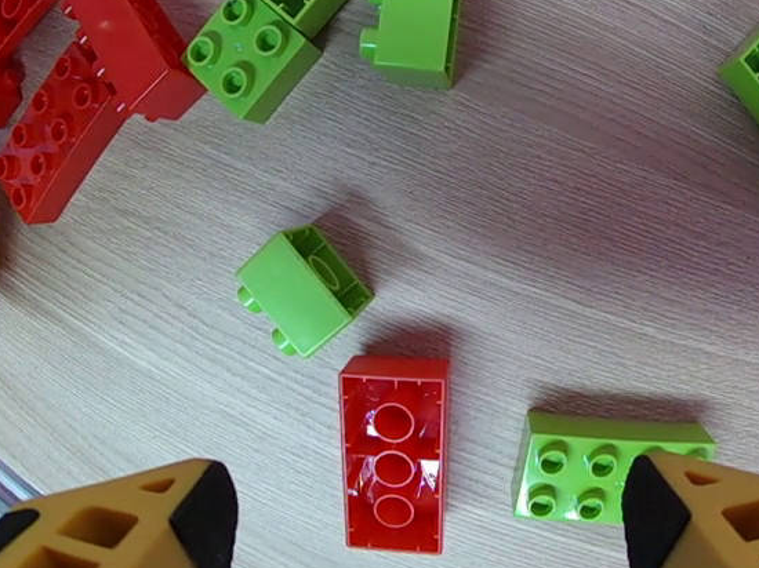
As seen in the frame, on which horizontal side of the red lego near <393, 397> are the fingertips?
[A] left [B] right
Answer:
[B]
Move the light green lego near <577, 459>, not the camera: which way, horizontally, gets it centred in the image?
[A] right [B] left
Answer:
[B]
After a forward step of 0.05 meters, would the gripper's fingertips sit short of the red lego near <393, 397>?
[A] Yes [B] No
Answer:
[A]
